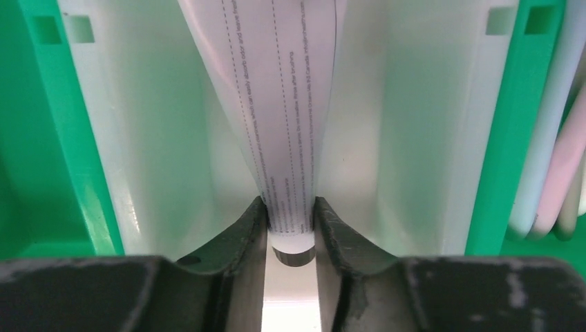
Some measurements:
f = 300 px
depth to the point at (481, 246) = 4.0 inches.
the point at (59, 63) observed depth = 3.2 inches.
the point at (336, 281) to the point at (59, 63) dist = 3.7 inches.
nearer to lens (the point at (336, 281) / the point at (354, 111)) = The point at (336, 281).
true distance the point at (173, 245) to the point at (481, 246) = 4.6 inches.
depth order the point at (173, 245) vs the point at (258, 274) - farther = The point at (173, 245).
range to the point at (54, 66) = 3.2 inches.
